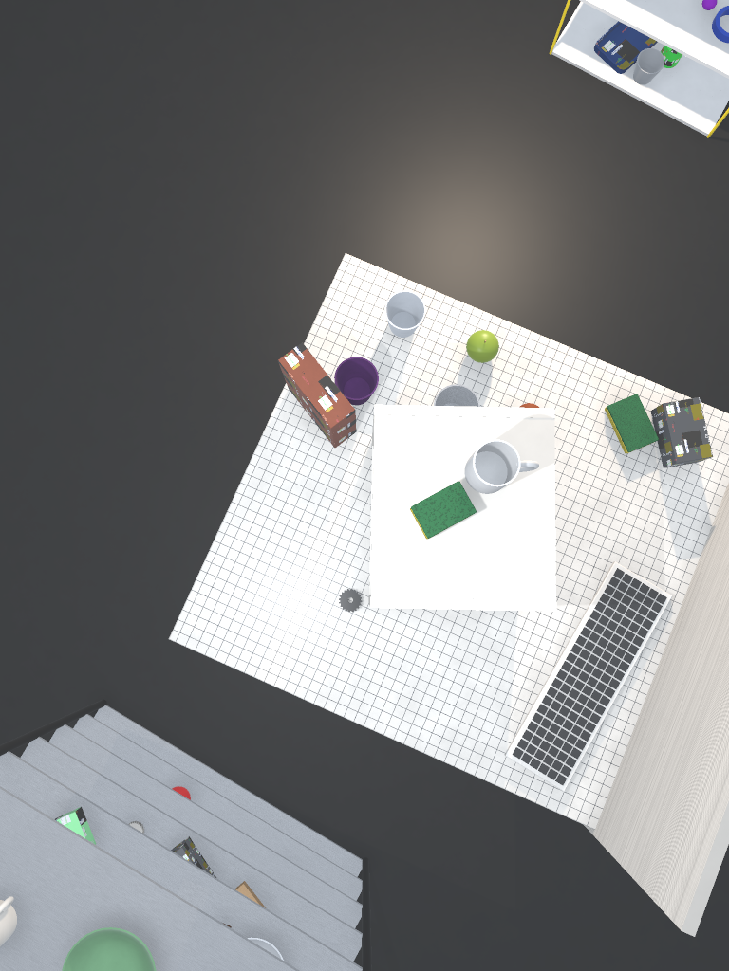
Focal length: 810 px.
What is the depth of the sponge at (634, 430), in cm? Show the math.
Physical size ≈ 10.2 cm
Edge pixels: (620, 400), (642, 447)
Size in pixels = sqrt((642 - 620)^2 + (447 - 400)^2) = 52 px
Depth = focal length * physical size / size in pixels = 810 * 10.2 / 52 = 158.9 cm
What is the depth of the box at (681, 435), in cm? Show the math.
Physical size ≈ 12.2 cm
Edge pixels: (674, 401), (688, 462)
Size in pixels = sqrt((688 - 674)^2 + (462 - 401)^2) = 63 px
Depth = focal length * physical size / size in pixels = 810 * 12.2 / 63 = 156.9 cm
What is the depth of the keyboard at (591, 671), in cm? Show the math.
Physical size ≈ 43.1 cm
Edge pixels: (534, 773), (644, 579)
Size in pixels = sqrt((644 - 534)^2 + (773 - 579)^2) = 223 px
Depth = focal length * physical size / size in pixels = 810 * 43.1 / 223 = 156.6 cm
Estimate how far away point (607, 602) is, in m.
1.592
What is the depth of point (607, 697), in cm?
157.3
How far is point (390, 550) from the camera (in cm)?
130.5
